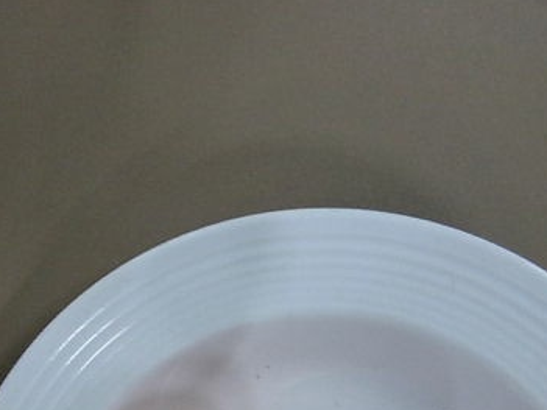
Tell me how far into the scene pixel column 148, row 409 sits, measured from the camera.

21.6 cm.

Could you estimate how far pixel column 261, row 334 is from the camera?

22.0 cm.

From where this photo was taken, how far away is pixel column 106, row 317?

20.6 cm.

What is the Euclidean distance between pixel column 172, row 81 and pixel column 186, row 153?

2.4 cm.

